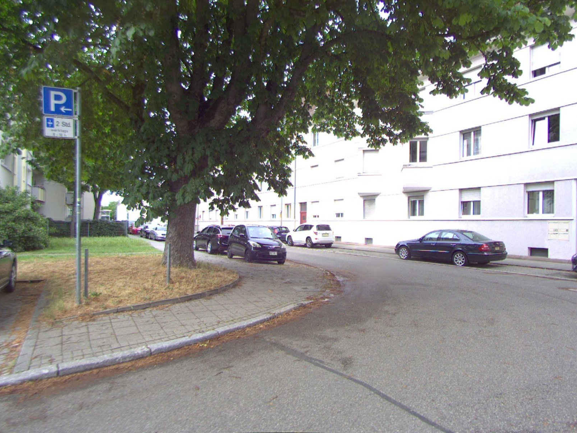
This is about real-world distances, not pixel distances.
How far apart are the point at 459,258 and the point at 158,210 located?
39.5 feet

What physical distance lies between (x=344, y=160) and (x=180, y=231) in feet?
66.8

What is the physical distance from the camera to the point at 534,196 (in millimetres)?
16404

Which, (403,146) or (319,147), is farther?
(319,147)

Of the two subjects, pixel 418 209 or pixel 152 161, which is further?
pixel 418 209

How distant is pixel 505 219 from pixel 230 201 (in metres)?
14.1

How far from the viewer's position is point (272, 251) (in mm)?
13826

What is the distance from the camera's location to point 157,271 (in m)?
7.63

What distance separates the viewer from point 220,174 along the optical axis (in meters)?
7.59

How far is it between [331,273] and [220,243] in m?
7.90

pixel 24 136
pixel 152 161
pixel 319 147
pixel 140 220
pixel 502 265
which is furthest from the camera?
pixel 319 147

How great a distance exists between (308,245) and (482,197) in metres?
10.6

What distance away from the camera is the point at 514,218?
16655 millimetres

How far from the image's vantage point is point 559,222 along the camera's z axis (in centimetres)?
1498

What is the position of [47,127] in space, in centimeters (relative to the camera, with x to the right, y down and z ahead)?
(-373, -133, 547)

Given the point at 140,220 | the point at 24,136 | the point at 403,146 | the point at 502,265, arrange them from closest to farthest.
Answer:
the point at 140,220, the point at 24,136, the point at 502,265, the point at 403,146

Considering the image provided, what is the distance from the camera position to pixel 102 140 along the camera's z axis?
1127 centimetres

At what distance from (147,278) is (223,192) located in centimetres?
318

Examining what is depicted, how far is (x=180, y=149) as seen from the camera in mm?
8282

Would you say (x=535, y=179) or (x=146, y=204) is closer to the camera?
(x=146, y=204)

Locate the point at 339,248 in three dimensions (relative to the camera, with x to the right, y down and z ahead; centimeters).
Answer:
(299, 183, 2093)

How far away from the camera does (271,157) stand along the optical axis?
11478 millimetres

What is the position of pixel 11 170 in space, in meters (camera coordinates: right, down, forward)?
(-18.75, -3.01, 23.79)
